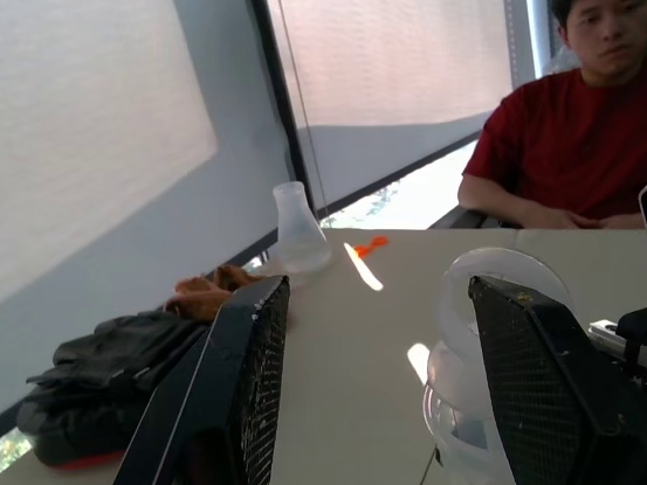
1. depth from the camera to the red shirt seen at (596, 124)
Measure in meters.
0.971 m
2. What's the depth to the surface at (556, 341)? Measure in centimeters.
6.9 cm
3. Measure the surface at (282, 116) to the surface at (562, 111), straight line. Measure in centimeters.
63.2 cm
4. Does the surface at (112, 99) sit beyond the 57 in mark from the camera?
no
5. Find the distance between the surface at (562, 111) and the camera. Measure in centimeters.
101.8 cm
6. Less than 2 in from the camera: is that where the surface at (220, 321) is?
no
